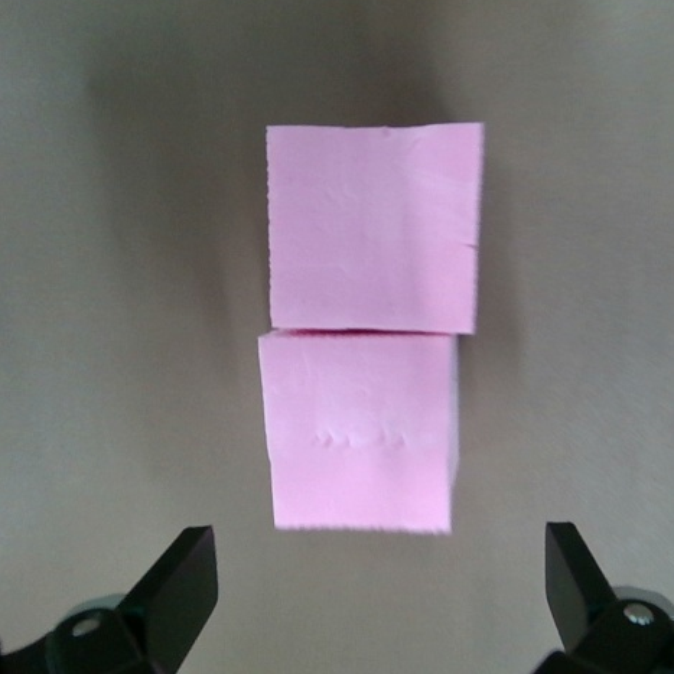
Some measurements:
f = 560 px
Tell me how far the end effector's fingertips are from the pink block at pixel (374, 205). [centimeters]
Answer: ~9.5 centimeters
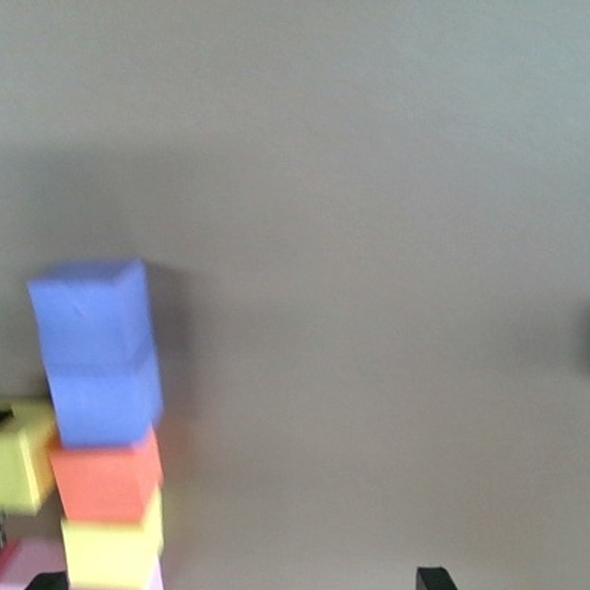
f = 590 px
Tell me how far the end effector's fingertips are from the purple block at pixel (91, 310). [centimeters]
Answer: ~25.0 centimeters
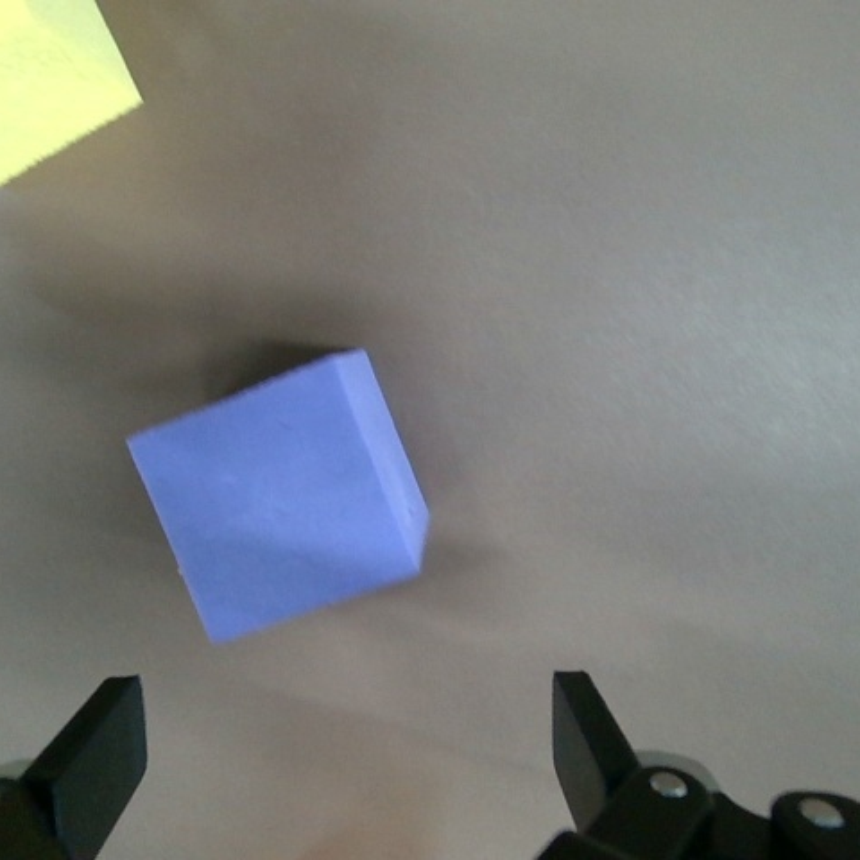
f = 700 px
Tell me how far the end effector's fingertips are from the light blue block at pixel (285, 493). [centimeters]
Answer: ~4.8 centimeters
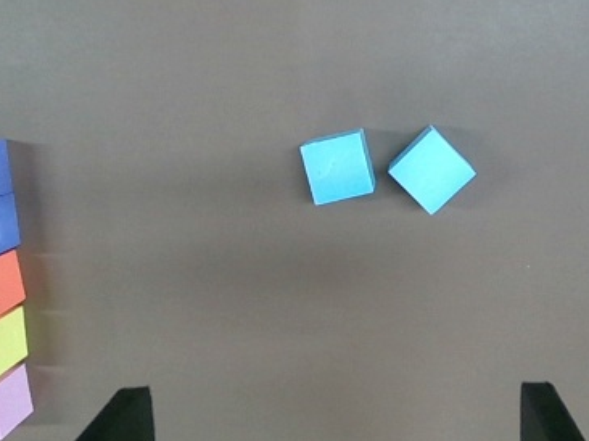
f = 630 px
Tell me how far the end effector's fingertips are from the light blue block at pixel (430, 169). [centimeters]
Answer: ~44.9 centimeters
